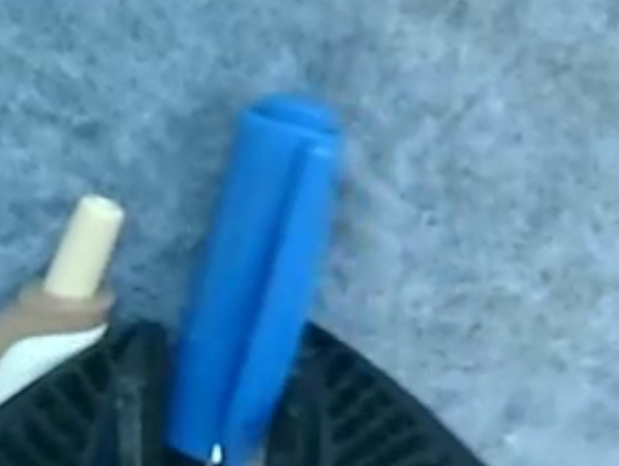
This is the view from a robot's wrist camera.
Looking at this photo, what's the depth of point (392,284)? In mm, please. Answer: 121
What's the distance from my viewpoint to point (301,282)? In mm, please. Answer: 105
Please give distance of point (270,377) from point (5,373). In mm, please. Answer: 32
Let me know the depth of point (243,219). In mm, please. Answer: 104
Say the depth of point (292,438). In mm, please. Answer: 107
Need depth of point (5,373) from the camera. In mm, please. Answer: 116
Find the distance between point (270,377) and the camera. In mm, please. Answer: 109
